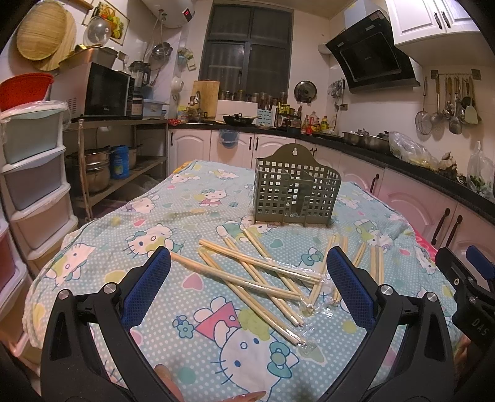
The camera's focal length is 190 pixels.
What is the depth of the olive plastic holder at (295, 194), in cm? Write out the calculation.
Real span: about 17.3 cm
Opposite edges: (295, 223), (299, 144)
Span in pixels = sqrt((299 - 295)^2 + (223 - 144)^2) = 79 px
Depth = focal length * real span / span in pixels = 190 * 17.3 / 79 = 41.6 cm
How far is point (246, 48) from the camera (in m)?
1.93
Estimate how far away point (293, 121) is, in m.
2.08
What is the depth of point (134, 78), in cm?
94.5
